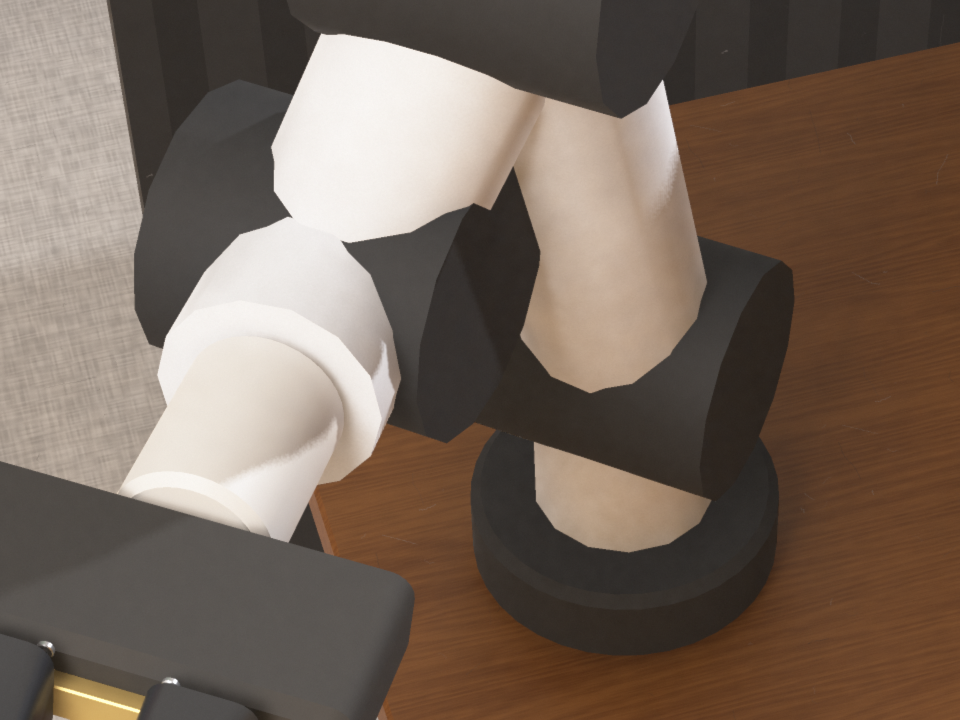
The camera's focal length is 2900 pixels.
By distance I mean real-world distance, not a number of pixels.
Q1. Between the spot at (583, 60) and the spot at (530, 485), how far is it?
A1. 0.347 metres

Q2. Between the spot at (738, 411) and the spot at (753, 601), how far is it?
A2. 0.100 metres

Q3. Between the spot at (681, 519) and the spot at (615, 555), how far is it?
A3. 0.028 metres

Q4. From the camera, how far is the spot at (738, 411)?
A4. 1.027 metres

Q5. please estimate depth for the spot at (583, 60)
A5. 0.776 metres

